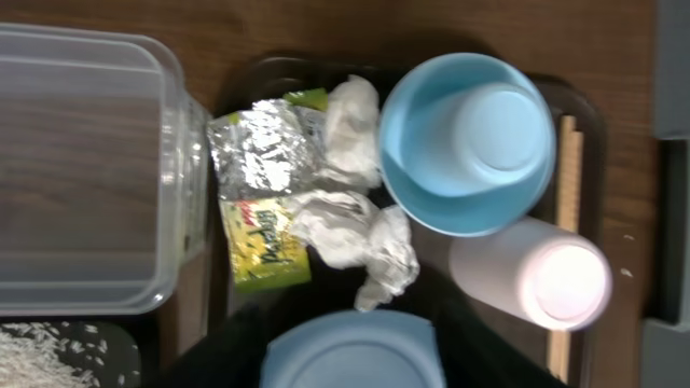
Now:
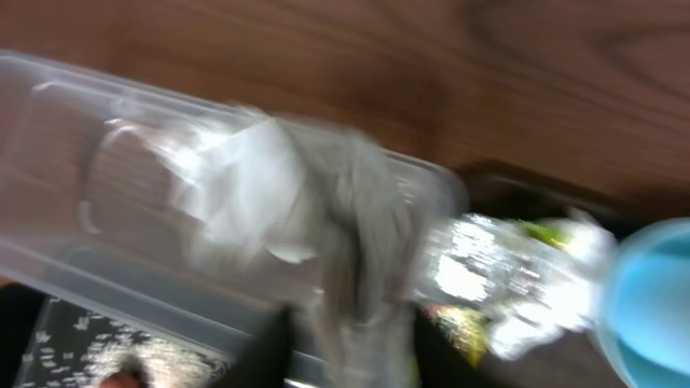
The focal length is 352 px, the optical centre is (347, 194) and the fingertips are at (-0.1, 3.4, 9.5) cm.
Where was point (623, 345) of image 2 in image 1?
[412, 182]
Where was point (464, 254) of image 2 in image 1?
[266, 146]
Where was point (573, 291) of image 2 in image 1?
[358, 148]
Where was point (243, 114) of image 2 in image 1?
out of view
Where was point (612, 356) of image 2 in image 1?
[400, 193]
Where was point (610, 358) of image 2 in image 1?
[397, 196]
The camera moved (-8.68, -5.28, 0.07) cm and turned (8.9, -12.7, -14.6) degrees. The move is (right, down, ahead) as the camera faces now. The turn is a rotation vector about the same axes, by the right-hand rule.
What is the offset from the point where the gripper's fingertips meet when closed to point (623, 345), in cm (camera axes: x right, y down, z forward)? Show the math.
In image 1: (412, 182)
Lens distortion: small
With the camera's turn undone = (412, 182) rotated by (-8.9, 12.7, 14.6) degrees = (492, 266)
Disparity in x = 492 − 623 = -131 px
Pixels from centre = 492 − 347 = 145 px
Depth = (focal length × move right − pixels from centre × move ahead) / disparity = (352 × (-8.68) − 145 × 0.07) / (-131) = (-3055.36 − 10.15) / (-131) = -3065.51 / (-131) = 23.4 cm
Right of the camera ≈ 18.6 cm
Down from the camera ≈ 10.2 cm
Offset = (right, down, depth) − fingertips = (18.6, 10.2, 23.4) − (-0.1, 3.4, 9.5) = (18.7, 6.8, 13.9) cm
Would the fingertips close on that exact spot? no
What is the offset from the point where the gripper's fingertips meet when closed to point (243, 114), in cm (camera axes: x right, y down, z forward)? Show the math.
In image 1: out of view, so can't triangulate
Depth ≈ 30.9 cm
Right of the camera = (x − centre x) × depth / focal length = (243 − 347) × 30.9 / 352 = -9.1 cm
Down from the camera = (y − centre y) × depth / focal length = (114 − 194) × 30.9 / 352 = -7.0 cm
Offset = (right, down, depth) − fingertips = (-9.1, -7.0, 30.9) − (-0.1, 3.4, 9.5) = (-9.0, -10.4, 21.4) cm
Would the fingertips close on that exact spot? no
